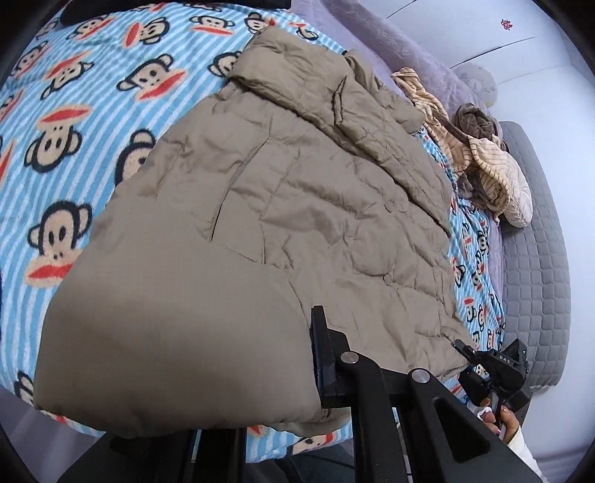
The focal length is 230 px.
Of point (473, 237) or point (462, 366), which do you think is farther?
point (473, 237)

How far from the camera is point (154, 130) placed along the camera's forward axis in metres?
0.178

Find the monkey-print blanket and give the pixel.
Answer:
[74, 123]

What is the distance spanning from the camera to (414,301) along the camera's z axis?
0.319 meters

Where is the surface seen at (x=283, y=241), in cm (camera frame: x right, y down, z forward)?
(-1.3, -1.0, 21.0)

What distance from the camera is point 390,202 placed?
1.130 feet

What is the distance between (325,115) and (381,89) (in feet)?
0.867

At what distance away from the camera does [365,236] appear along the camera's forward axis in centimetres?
26.9

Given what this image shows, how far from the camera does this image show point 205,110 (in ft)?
0.632

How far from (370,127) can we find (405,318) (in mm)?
304

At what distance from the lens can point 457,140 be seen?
64.4 centimetres

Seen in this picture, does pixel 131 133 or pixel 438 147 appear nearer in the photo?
pixel 131 133

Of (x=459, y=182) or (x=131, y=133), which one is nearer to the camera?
(x=131, y=133)

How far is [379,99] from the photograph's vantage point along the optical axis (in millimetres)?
389

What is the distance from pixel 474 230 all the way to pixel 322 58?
2.499 feet

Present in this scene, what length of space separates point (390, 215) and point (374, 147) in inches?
4.57

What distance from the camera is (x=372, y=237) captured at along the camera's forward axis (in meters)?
0.275

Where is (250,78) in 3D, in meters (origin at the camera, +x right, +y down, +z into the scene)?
(-0.059, -0.213, 0.218)
